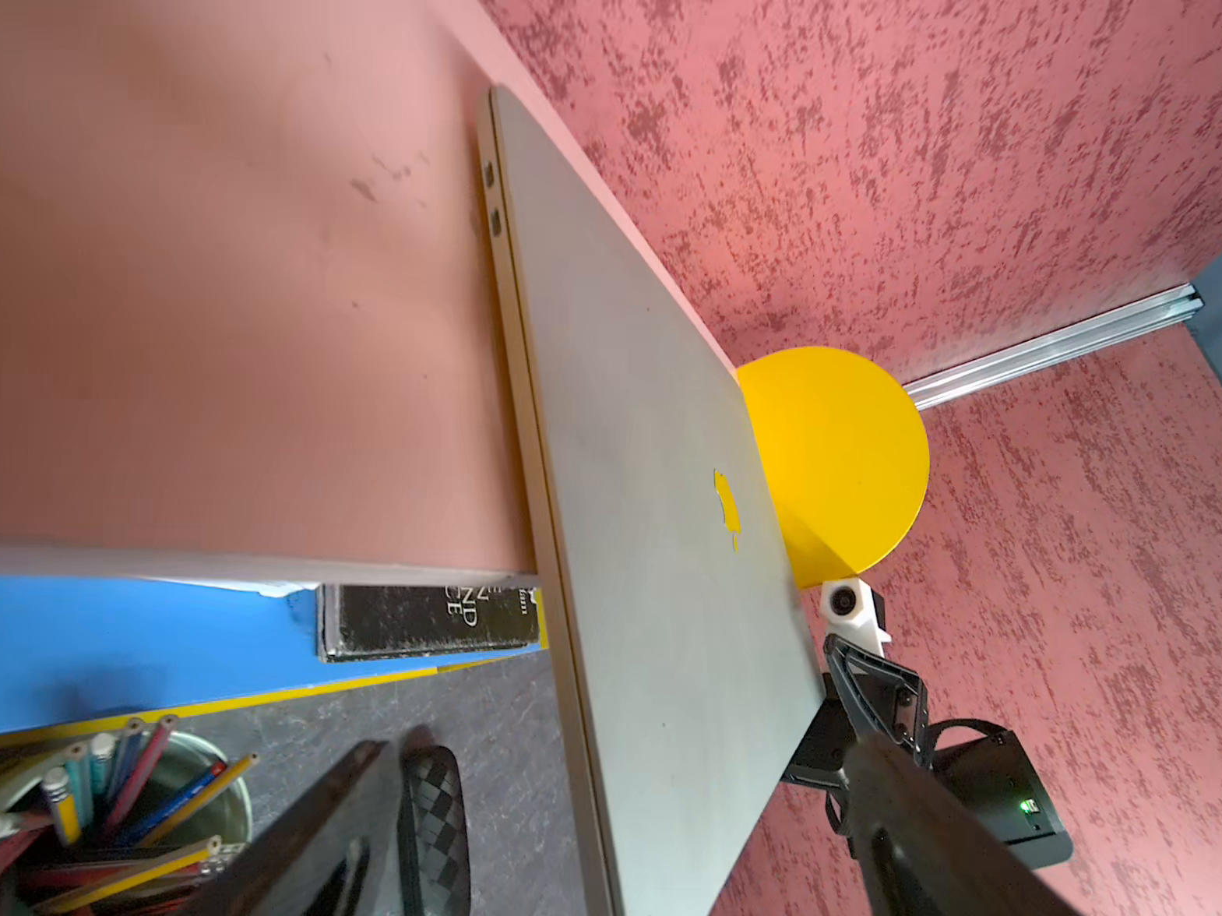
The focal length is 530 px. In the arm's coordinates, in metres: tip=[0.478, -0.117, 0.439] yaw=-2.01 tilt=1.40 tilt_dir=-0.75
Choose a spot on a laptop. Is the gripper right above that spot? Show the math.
Laptop: pixel (681, 644)
Where the gripper would land: (577, 768)
Gap right in the image: about 0.046 m
Gap up in the image: about 0.040 m
Image right, in the arm's axes = (cos(yaw), sin(yaw)) = (cos(-2.01), sin(-2.01)) = (-0.425, -0.905)
Image up, in the arm's axes = (-sin(yaw), cos(yaw)) = (0.905, -0.425)
Move = gap right * image right + gap up * image up = 0.046 * (-0.425, -0.905) + 0.040 * (0.905, -0.425) = (0.017, -0.059) m
New position = tip + move = (0.478, -0.117) + (0.017, -0.059) = (0.495, -0.176) m
Length of the move = sqrt(0.017^2 + (-0.059)^2) = 0.061 m
Lined up (within 0.02 m)? 0.061 >= 0.02, so no
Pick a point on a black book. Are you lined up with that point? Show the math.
Black book: pixel (374, 621)
Where the gripper would land: (577, 768)
Gap right in the image: about 0.114 m, ignoring height (the point only appears left of the landing spot because of the viewpoint)
Gap up in the image: about 0.142 m
Image right, in the arm's axes = (cos(yaw), sin(yaw)) = (cos(-2.01), sin(-2.01)) = (-0.425, -0.905)
Image up, in the arm's axes = (-sin(yaw), cos(yaw)) = (0.905, -0.425)
Move = gap right * image right + gap up * image up = 0.114 * (-0.425, -0.905) + 0.142 * (0.905, -0.425) = (0.080, -0.164) m
New position = tip + move = (0.478, -0.117) + (0.080, -0.164) = (0.558, -0.281) m
Length of the move = sqrt(0.080^2 + (-0.164)^2) = 0.182 m
Lined up (within 0.02 m)? 0.182 >= 0.02, so no
